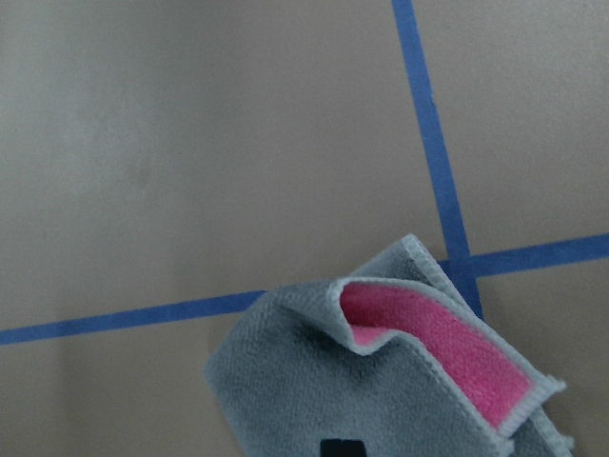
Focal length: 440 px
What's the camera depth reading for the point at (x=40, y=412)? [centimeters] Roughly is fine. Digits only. 28
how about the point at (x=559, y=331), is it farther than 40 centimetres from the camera No
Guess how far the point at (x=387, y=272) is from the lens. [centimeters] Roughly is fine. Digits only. 20
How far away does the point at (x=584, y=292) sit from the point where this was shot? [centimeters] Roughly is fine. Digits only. 19
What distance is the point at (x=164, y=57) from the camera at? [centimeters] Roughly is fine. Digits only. 29
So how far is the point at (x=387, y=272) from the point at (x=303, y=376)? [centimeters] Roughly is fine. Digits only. 6
